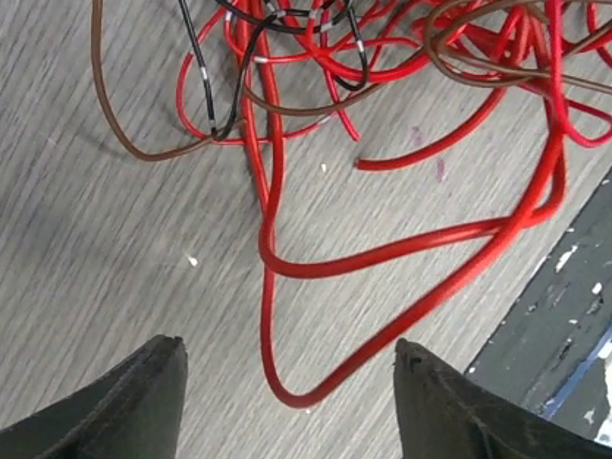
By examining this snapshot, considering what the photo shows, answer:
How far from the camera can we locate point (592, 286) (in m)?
0.247

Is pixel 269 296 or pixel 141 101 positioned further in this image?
pixel 269 296

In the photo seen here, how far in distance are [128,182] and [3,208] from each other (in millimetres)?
32

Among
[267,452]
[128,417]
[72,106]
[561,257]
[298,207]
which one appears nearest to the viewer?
[128,417]

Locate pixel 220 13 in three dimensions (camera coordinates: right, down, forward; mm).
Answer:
(-22, -55, 153)

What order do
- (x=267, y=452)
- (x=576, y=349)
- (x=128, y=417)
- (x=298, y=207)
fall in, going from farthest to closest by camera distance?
(x=576, y=349), (x=267, y=452), (x=298, y=207), (x=128, y=417)

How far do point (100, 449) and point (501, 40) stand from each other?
0.129 m

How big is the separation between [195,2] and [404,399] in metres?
0.111

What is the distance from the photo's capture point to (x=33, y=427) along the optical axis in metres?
0.084

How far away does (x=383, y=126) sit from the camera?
0.184 metres

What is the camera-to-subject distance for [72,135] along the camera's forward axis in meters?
0.151

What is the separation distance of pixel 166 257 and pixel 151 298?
14 mm

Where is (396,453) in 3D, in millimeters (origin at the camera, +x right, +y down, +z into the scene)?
(39, 96, 239)

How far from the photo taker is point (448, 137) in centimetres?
18.3

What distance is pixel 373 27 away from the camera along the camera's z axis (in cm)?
17.1

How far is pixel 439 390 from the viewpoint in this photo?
0.100 m

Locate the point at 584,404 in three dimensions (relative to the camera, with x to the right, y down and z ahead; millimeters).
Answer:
(135, 84, 272)

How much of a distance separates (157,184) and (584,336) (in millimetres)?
201

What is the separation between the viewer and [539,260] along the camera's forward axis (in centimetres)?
23.0

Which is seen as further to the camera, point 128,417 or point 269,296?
point 269,296

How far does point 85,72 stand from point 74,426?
0.095 m

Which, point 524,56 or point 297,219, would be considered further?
point 297,219

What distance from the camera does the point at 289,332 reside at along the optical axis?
197mm
